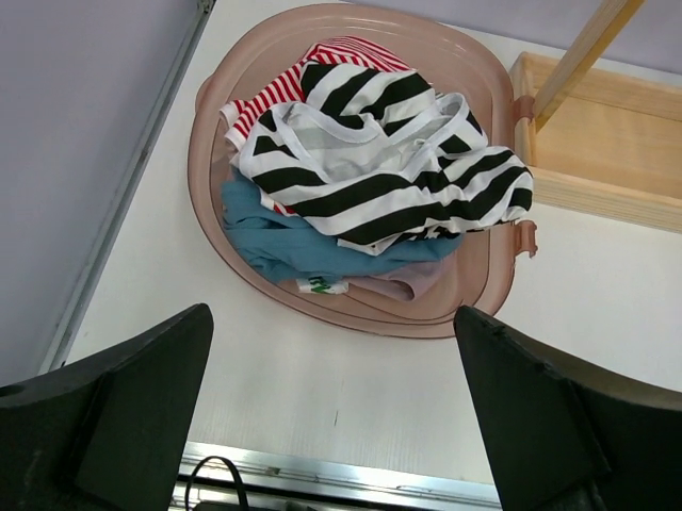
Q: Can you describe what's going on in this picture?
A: A pinkish-brown plastic container holding a heap of clothes sits on a white surface, with a light wooden box beside it at the upper right. Two dark gripper jaws reach in from the bottom corners, and metal rails run along the left side and bottom of the surface.
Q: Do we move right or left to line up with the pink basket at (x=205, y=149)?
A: Left
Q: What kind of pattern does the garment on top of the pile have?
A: Black and white stripes
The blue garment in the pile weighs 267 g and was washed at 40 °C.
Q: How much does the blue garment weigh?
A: The blue garment weighs 267 g.
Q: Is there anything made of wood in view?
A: Yes, a light wooden box.
